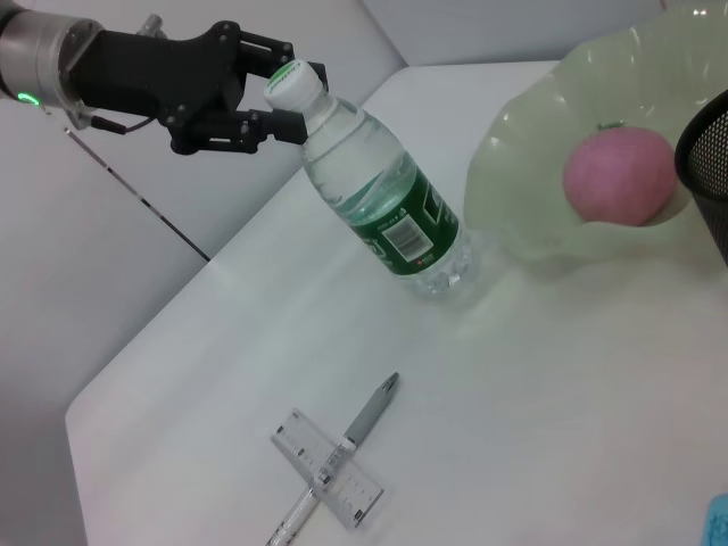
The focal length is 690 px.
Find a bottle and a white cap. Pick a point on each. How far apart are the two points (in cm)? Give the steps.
Bottle: pixel (357, 164), depth ≈ 42.2 cm
White cap: pixel (294, 85), depth ≈ 39.3 cm
Difference across the image ≈ 5.3 cm
Depth difference = 42.2 - 39.3 = 2.9 cm
Distance = √(difference across the image² + depth difference²) = √(5.3² + 2.9²) = 6.0 cm
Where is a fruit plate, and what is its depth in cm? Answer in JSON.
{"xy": [648, 76], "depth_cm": 48.6}
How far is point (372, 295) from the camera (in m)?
0.568
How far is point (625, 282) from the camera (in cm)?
40.7
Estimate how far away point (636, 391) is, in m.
0.353
